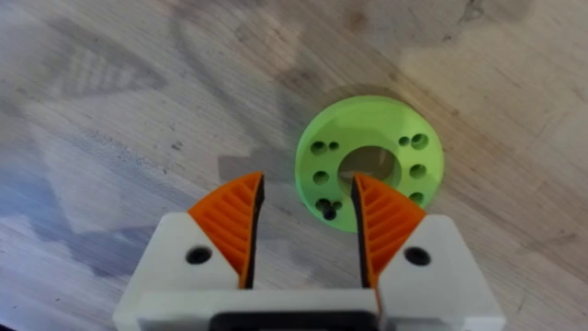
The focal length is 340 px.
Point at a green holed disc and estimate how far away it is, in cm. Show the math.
Location: (368, 119)
Edge pixels: (295, 184), (436, 134)
Apparent size = sqrt((436 - 295)^2 + (184 - 134)^2) = 150 px
Real size ≈ 8.6 cm
Distance from the camera = focal length * real size / apparent size = 340 * 8.6 / 150 = 19.5 cm
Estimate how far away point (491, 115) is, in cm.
20.2
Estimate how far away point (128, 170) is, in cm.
22.8
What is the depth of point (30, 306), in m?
0.29
